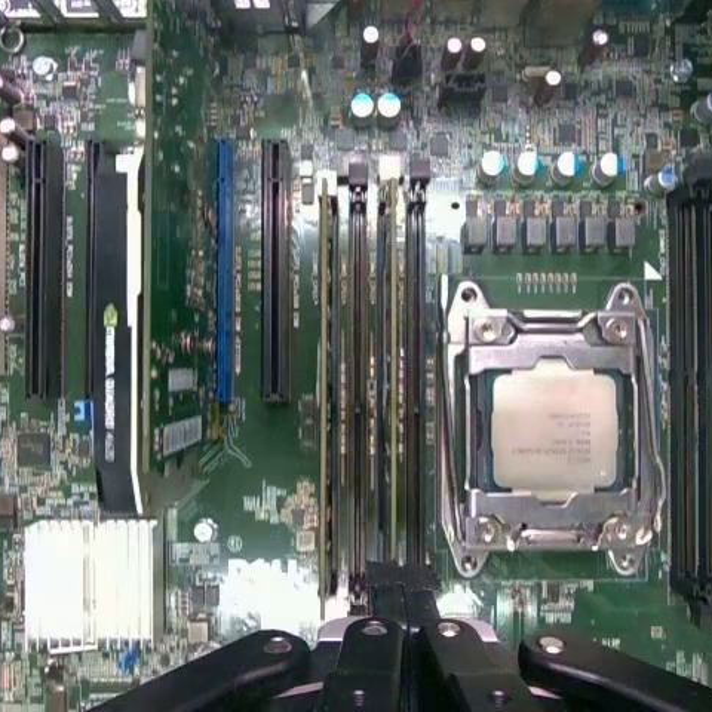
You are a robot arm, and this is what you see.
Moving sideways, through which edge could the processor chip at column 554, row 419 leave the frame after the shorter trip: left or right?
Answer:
Right.
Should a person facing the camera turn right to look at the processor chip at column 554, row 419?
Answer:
No.
